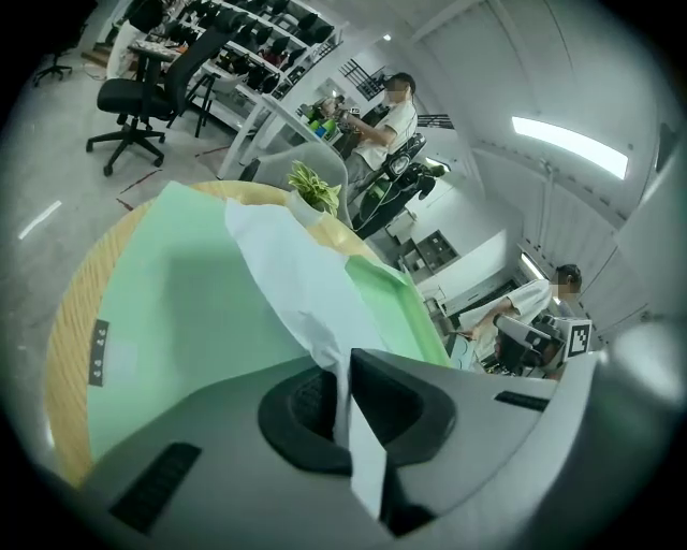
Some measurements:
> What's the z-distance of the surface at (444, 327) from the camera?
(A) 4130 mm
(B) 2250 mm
(A)
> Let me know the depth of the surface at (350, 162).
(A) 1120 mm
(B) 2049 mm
(A)
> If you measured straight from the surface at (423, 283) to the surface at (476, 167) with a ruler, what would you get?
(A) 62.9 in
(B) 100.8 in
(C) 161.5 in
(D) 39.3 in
(B)
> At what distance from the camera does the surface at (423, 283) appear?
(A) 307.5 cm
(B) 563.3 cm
(A)
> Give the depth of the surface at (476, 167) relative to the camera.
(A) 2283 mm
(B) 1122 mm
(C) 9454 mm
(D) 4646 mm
(A)
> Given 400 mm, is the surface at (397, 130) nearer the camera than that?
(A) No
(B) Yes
(A)
